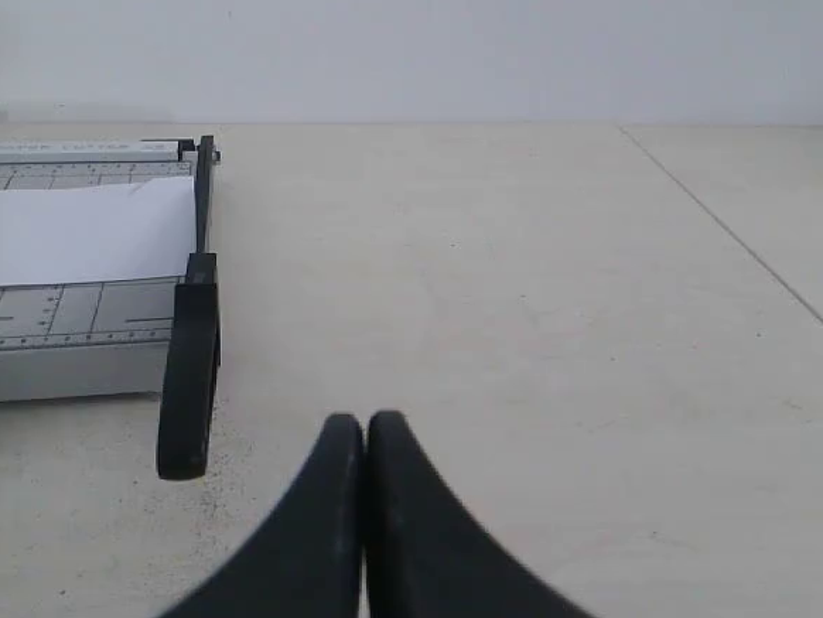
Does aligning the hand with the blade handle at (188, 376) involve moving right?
No.
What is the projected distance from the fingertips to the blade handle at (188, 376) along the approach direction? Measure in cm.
15 centimeters.
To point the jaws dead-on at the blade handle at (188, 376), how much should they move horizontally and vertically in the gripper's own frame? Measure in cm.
Left by 7 centimeters, down by 6 centimeters.
